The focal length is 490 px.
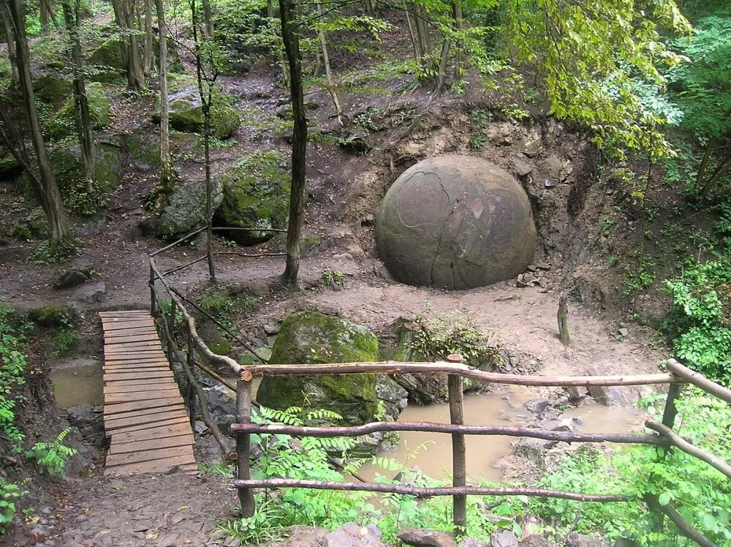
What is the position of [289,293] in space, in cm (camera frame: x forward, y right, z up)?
(903, -140, -37)

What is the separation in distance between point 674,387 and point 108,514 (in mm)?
3446

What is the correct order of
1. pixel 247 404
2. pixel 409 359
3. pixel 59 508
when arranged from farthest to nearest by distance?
pixel 409 359
pixel 59 508
pixel 247 404

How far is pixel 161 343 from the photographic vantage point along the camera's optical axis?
23.0ft

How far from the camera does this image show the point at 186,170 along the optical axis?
1180 cm

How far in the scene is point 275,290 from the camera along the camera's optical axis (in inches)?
357

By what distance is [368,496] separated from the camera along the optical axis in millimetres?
3260

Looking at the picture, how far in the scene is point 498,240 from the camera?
908cm

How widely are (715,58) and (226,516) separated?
866 cm

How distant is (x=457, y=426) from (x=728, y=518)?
1.25 m

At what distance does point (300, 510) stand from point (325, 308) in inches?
222

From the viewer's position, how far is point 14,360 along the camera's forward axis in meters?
4.84

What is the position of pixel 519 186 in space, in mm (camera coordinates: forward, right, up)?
(9711, 3023, 1716)

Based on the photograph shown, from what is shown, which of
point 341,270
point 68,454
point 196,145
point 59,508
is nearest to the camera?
point 59,508

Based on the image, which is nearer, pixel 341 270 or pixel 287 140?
pixel 341 270

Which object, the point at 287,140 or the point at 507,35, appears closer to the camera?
the point at 507,35

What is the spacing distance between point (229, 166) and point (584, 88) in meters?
8.24

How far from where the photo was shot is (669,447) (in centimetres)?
244

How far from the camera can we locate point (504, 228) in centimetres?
905

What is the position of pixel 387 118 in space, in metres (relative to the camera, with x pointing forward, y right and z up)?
(11.91, 0.52, 3.74)

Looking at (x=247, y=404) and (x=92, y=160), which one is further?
(x=92, y=160)

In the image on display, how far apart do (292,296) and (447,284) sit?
292 centimetres

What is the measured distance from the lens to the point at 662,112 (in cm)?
750
